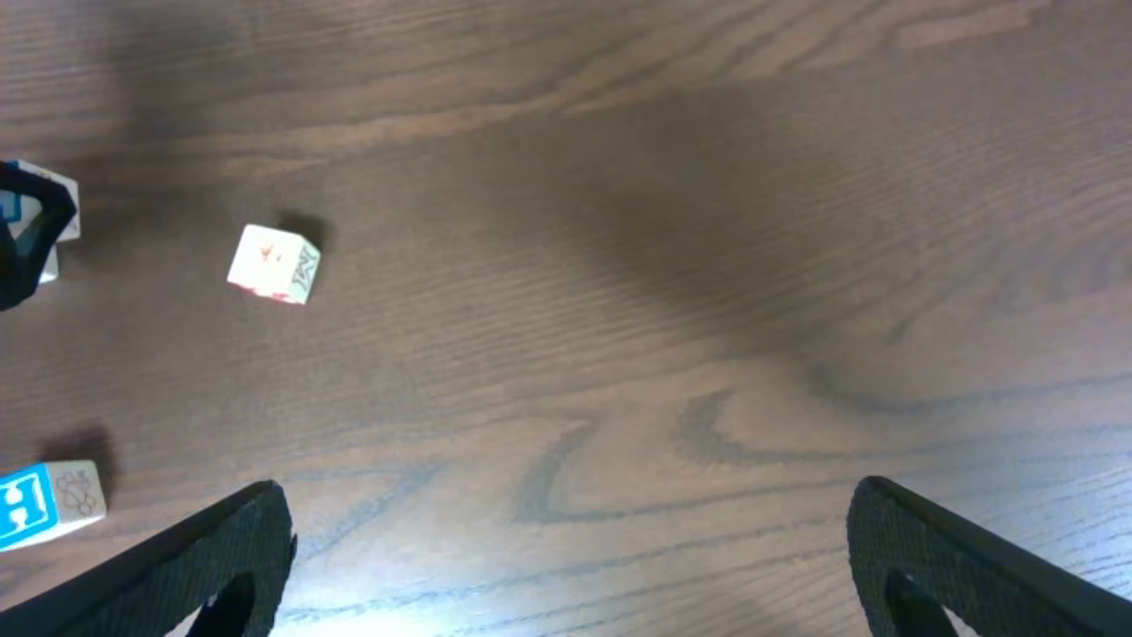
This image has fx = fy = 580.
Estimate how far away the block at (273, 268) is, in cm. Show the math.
Actual size ≈ 3.4 cm
Opposite edges: (265, 297), (284, 232)
Size in pixels = sqrt((284 - 265)^2 + (297 - 232)^2) = 68 px
Distance = focal length * actual size / size in pixels = 580 * 3.4 / 68 = 29.0 cm
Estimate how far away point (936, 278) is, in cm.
34.0
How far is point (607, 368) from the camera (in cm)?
31.5
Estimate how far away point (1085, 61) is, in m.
0.378
